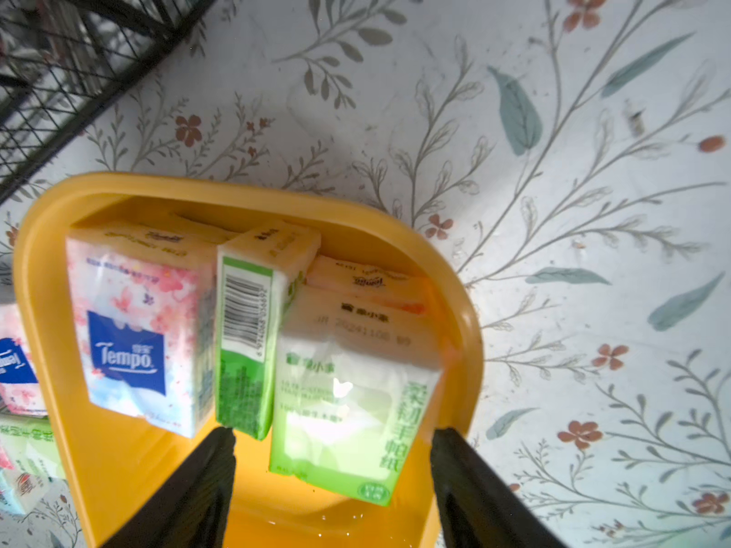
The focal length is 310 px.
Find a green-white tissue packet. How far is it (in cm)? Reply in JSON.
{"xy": [357, 350], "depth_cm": 9.9}
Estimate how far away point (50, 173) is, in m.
0.175
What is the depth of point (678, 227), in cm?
13.1
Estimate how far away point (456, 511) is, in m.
0.078
